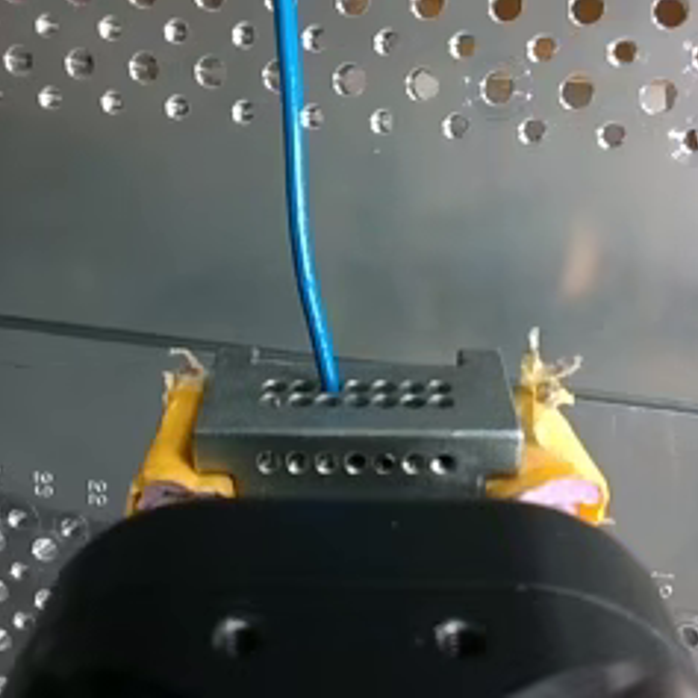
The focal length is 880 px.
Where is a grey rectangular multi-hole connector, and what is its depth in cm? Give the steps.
Pixel: (413, 434)
Edges: (198, 421), (516, 425)
Span in pixels = sqrt((516 - 198)**2 + (425 - 421)**2) = 318 px
Physical span ~ 4.2 cm
Depth = focal length * physical span / span in pixels = 880 * 4.2 / 318 = 11.6 cm
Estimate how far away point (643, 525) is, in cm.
25.3
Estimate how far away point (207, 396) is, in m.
0.122
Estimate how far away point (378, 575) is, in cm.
7.8
